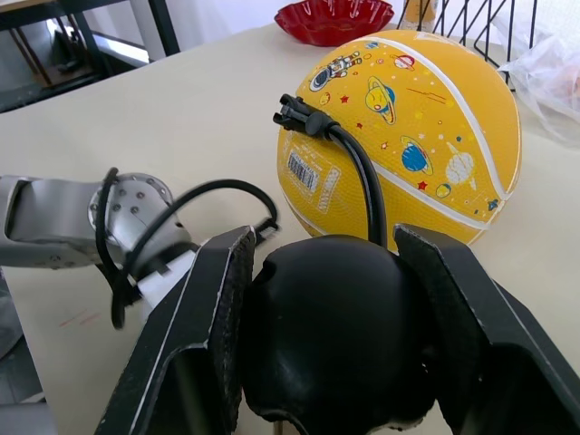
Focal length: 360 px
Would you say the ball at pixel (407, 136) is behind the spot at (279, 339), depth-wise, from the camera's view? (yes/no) yes
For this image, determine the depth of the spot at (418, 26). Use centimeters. 61.6cm
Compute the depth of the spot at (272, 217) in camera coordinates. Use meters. 0.234m
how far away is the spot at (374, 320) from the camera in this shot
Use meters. 0.069m
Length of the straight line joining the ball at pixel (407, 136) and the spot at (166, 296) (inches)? 6.7in
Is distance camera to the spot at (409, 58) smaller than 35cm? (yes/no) yes
